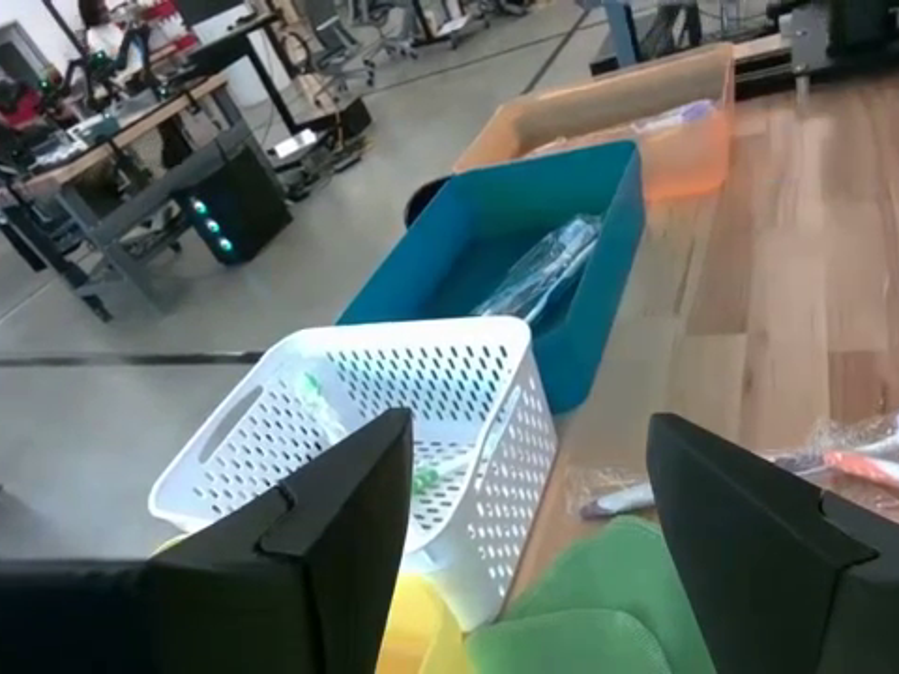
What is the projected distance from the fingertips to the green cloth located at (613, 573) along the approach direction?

13.3 centimeters

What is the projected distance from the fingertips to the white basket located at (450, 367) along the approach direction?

24.5 centimeters

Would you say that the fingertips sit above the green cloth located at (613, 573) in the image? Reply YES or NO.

YES

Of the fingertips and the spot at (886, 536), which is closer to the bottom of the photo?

the spot at (886, 536)

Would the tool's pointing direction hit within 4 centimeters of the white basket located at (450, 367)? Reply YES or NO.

NO

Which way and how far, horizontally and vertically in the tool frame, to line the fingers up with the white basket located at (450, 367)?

left by 3.2 centimeters, down by 8.5 centimeters

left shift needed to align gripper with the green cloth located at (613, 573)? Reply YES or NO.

NO

